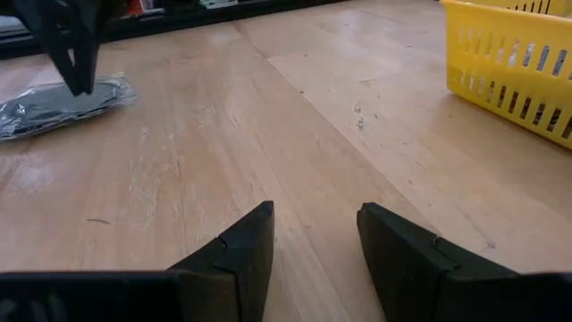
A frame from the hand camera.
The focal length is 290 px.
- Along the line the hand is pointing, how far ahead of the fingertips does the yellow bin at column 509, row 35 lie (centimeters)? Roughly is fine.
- Estimated 6 centimeters.
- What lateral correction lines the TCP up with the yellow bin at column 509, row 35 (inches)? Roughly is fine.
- Close to 4 inches to the right.
